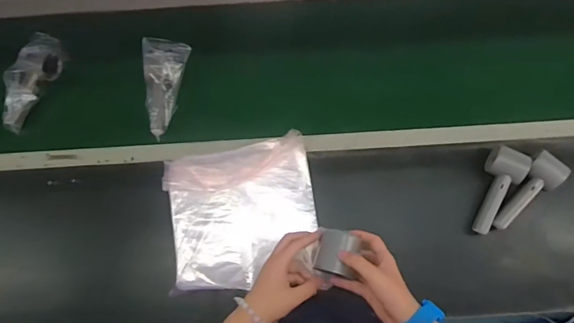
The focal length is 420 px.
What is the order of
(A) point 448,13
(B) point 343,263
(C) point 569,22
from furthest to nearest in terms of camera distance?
(A) point 448,13 → (C) point 569,22 → (B) point 343,263

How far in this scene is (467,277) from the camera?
735 millimetres

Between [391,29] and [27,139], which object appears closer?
[27,139]

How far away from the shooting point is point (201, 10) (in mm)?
843

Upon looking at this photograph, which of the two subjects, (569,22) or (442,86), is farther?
(442,86)

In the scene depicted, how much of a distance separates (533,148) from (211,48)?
2.154ft

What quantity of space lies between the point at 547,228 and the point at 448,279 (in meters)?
0.226

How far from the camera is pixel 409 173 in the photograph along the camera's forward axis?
30.79 inches

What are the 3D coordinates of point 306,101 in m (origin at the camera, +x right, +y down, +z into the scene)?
(0.046, -0.144, 0.999)

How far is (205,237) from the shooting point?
28.40 inches

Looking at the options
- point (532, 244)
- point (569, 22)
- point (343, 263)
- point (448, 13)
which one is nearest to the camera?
point (343, 263)

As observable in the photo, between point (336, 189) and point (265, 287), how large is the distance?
28.6cm

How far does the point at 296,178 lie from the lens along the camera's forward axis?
76.0 cm

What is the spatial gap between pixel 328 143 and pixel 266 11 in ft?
1.101

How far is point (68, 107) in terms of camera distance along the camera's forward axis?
855 mm

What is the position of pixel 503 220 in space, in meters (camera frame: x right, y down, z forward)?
(0.374, 0.101, 0.725)

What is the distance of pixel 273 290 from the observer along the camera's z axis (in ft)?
1.777

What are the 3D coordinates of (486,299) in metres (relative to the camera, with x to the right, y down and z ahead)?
(0.340, 0.236, 0.722)

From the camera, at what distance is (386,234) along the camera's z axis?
2.538ft

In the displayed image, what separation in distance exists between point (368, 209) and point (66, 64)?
64.8cm

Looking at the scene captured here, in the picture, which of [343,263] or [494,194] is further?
[494,194]

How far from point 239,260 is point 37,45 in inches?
21.32

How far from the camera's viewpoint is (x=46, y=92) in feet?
2.665
